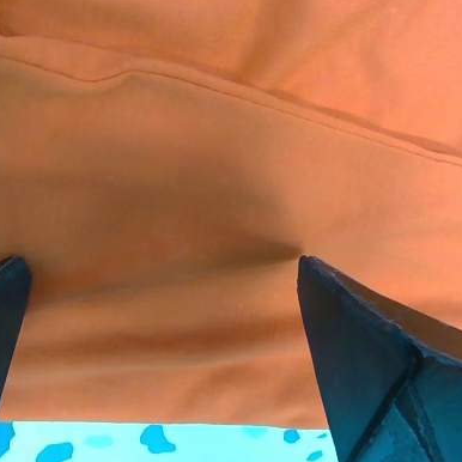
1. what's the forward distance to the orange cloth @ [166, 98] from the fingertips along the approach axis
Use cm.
Roughly 3.0 centimeters.
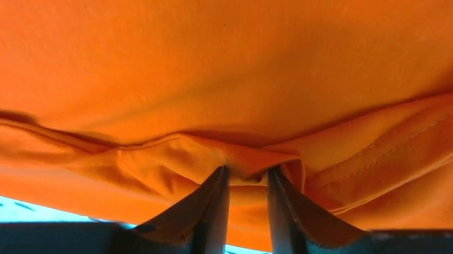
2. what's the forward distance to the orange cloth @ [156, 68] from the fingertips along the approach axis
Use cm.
Roughly 1.4 centimeters.
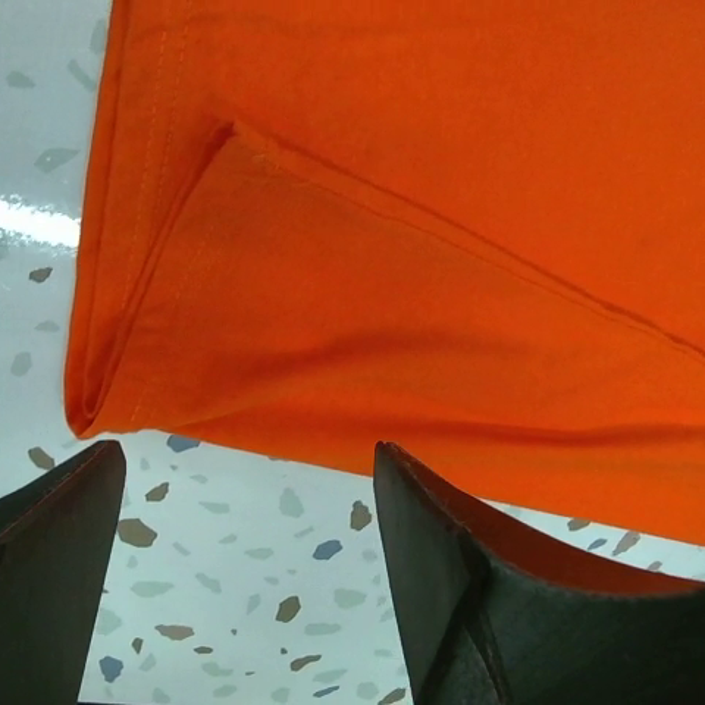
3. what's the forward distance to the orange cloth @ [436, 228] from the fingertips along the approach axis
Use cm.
Roughly 10.1 centimeters.
